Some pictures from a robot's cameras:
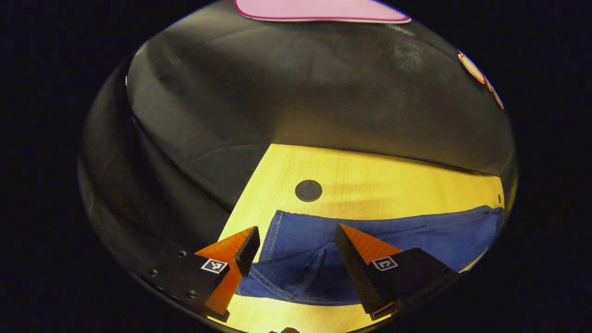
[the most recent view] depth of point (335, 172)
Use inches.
14.1 in
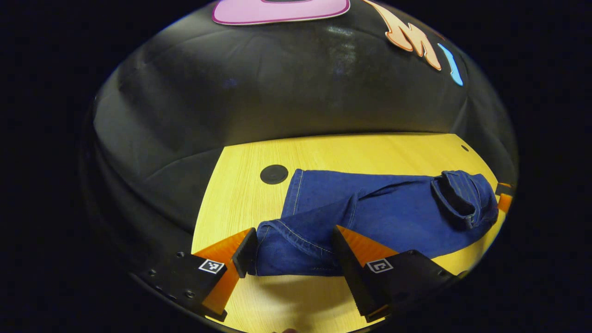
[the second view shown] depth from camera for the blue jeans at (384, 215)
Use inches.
7.3 in
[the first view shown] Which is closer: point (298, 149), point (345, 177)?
Point (345, 177)
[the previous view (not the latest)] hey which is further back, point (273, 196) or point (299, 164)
Point (299, 164)
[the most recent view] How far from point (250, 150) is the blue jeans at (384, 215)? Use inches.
12.4 in
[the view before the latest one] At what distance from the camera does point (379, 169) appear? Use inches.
13.8 in
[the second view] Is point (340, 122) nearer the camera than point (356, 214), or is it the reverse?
Point (356, 214)
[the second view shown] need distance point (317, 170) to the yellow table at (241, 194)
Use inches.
5.9 in
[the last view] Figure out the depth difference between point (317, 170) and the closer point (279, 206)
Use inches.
2.2 in
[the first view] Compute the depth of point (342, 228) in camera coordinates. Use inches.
5.4 in
